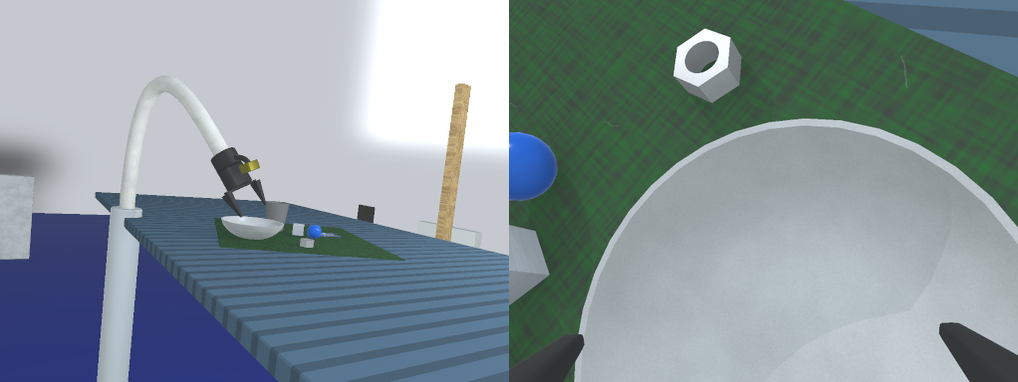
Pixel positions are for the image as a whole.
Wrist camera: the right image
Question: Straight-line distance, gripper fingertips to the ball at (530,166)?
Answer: about 172 millimeters

